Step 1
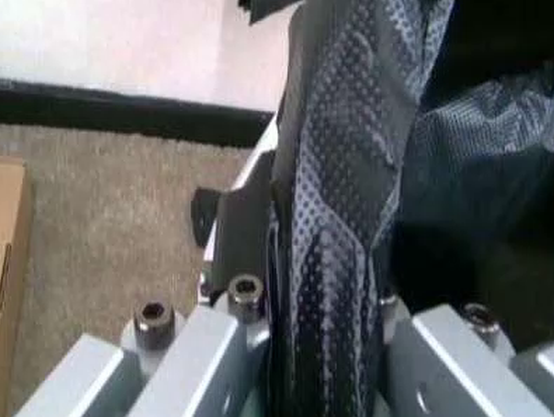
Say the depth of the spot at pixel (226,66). 50.1 centimeters
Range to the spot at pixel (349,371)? 8.3 centimeters
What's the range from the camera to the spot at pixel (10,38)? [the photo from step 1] 42.8 centimeters
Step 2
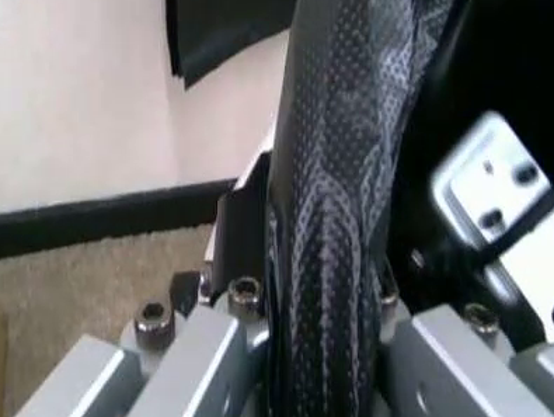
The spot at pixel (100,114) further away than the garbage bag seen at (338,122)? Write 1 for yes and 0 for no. 1
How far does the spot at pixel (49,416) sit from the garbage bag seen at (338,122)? 6.2 centimeters
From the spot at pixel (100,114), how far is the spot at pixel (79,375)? 40.7 centimeters
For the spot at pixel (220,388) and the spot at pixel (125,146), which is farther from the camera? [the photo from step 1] The spot at pixel (125,146)
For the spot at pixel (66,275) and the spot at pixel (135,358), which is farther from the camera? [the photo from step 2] The spot at pixel (66,275)
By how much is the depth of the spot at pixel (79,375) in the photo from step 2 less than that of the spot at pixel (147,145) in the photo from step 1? 46.9 centimeters
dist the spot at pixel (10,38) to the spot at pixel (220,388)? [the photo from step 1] 46.0 centimeters
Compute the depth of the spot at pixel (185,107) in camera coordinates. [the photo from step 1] 52.8 centimeters
